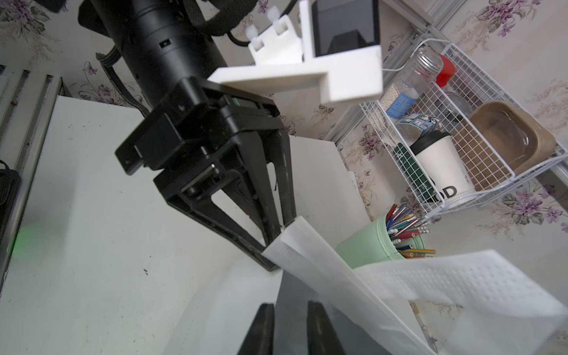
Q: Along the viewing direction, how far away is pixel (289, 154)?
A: 17.2 cm
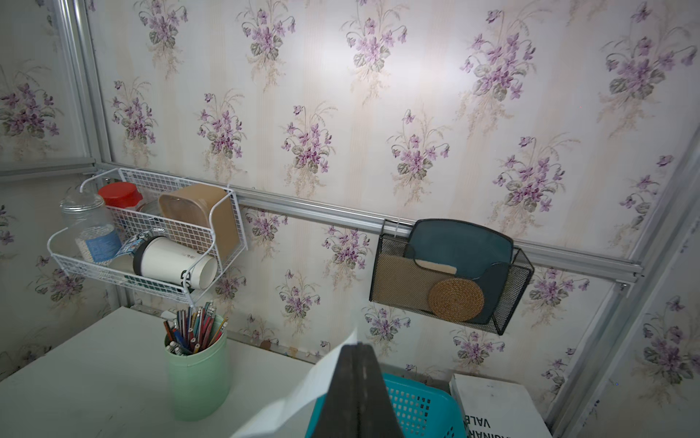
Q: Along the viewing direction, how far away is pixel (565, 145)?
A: 44.7 cm
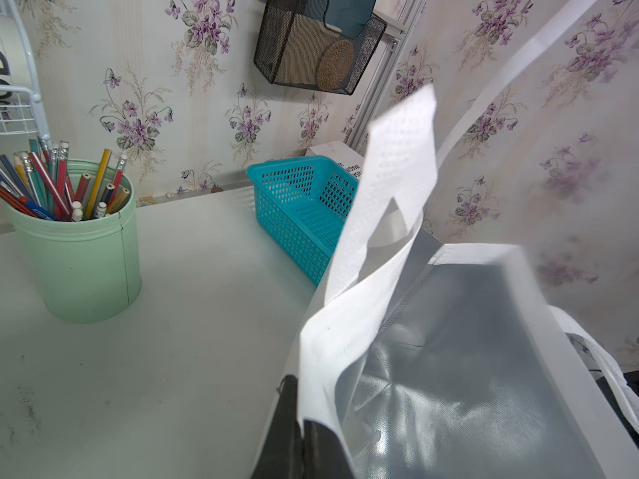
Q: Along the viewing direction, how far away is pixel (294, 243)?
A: 49.1 cm
